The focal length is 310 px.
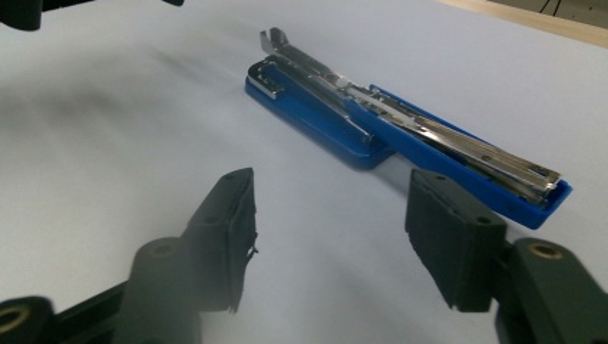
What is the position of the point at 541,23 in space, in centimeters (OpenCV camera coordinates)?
(26.9, -16.8, 35.0)

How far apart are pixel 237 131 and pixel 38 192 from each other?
127 mm

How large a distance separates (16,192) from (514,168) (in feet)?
0.90

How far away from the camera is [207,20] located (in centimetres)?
35.6

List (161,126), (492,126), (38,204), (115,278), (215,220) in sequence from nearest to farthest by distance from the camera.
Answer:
(215,220) < (115,278) < (38,204) < (492,126) < (161,126)

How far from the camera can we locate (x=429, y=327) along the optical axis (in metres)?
0.13

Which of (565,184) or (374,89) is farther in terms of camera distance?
(374,89)

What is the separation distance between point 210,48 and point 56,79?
0.463ft

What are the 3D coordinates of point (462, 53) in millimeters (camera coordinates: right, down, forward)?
(140, -104, 272)

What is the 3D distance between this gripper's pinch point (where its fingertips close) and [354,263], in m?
0.05

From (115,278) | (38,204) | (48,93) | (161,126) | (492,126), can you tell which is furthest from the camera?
(48,93)

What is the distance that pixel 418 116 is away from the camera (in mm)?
166

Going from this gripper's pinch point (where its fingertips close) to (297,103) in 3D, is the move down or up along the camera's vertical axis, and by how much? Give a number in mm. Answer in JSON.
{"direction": "up", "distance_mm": 54}

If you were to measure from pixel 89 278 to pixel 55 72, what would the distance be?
24.2cm

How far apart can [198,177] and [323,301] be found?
106 mm

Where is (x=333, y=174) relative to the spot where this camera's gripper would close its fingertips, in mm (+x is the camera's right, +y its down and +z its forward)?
(9, -5, 73)

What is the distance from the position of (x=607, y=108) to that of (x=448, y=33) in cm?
14.3

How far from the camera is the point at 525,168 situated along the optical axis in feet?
0.43

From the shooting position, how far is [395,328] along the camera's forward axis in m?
0.13

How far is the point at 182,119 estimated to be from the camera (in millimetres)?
231

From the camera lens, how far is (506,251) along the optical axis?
6.8cm

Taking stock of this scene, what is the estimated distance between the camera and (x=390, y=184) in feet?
0.58

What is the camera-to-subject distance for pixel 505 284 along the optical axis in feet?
0.21

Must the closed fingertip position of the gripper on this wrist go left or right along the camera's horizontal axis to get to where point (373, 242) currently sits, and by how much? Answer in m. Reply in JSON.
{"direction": "right", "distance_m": 0.026}

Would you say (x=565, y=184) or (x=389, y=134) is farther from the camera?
(x=389, y=134)

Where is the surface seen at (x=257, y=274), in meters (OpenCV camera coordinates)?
(-0.022, 0.048, 0.146)

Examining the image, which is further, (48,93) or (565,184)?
(48,93)
